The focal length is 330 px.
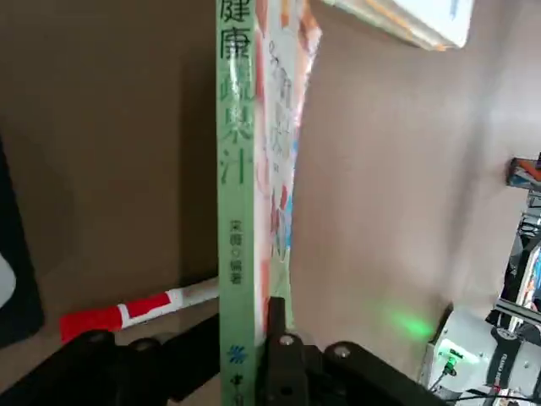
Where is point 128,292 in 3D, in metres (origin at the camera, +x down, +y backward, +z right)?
(0.055, -0.214, -0.094)

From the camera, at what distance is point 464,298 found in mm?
888

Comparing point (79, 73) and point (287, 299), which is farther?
point (287, 299)

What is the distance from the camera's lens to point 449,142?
53.4 centimetres

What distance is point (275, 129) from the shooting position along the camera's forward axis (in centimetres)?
15.3

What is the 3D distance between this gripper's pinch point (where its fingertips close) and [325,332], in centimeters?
28.0

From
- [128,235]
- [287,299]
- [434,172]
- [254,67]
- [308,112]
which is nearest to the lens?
[254,67]

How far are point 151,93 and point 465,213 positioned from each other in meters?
0.70

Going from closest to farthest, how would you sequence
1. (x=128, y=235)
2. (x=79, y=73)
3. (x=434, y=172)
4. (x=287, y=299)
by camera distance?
(x=79, y=73) → (x=128, y=235) → (x=287, y=299) → (x=434, y=172)

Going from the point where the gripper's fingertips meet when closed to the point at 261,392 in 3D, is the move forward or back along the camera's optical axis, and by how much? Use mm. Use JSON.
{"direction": "back", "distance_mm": 52}

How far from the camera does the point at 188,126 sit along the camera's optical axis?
215mm

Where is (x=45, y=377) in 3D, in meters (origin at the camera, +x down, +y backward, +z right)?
(0.046, -0.088, -0.061)

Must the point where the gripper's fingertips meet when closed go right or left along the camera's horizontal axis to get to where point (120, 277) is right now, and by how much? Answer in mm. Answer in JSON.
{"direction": "left", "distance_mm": 88}

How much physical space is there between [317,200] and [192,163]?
14.7cm

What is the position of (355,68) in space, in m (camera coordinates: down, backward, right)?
(-0.136, -0.317, 0.081)

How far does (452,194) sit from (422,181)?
15.5cm

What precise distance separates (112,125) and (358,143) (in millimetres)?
251

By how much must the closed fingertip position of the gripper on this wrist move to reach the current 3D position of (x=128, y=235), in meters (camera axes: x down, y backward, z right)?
(-0.033, -0.049, -0.081)

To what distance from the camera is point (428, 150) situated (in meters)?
0.49

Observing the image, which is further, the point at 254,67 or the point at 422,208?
the point at 422,208

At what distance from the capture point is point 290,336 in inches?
4.39

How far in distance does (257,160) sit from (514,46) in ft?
2.59

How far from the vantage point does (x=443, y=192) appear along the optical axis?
573 mm

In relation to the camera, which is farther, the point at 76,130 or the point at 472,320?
the point at 472,320

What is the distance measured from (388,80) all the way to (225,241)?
333 mm

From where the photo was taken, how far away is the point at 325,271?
37.1 cm

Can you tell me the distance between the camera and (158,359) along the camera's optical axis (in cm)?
10.5
